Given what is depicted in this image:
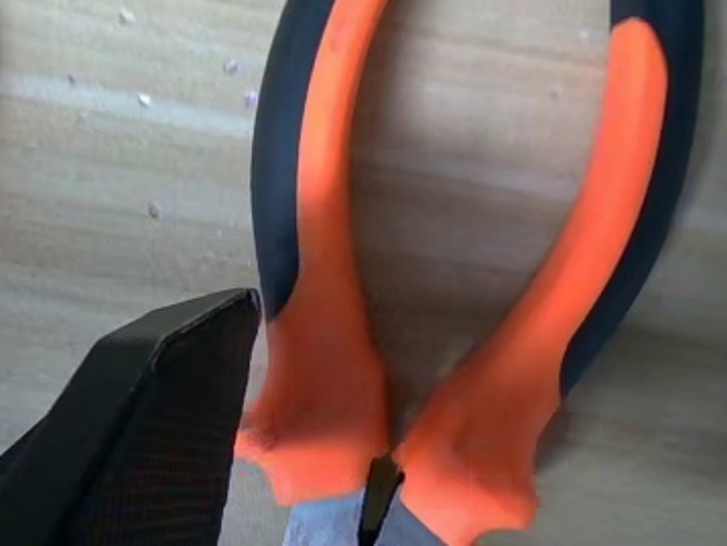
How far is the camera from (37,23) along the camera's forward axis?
118 mm

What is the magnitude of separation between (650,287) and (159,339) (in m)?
0.073

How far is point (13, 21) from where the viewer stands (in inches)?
4.63

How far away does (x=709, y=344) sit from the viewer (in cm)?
11.6

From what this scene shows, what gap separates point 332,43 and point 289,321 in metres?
0.037

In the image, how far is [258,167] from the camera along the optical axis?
109mm

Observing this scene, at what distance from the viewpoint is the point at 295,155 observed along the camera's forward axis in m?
0.107

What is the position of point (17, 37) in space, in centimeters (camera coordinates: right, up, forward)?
(-4.8, 3.3, 11.8)

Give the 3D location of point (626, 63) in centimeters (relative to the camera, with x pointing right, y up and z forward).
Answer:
(3.6, 2.9, 10.6)

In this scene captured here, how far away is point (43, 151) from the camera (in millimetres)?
118

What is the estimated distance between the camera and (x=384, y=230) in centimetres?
11.7

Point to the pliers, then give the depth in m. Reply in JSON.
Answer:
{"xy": [321, 352], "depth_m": 0.109}

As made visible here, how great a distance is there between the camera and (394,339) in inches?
4.67

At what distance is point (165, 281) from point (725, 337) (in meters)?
0.084

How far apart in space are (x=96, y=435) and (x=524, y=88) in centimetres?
7.7
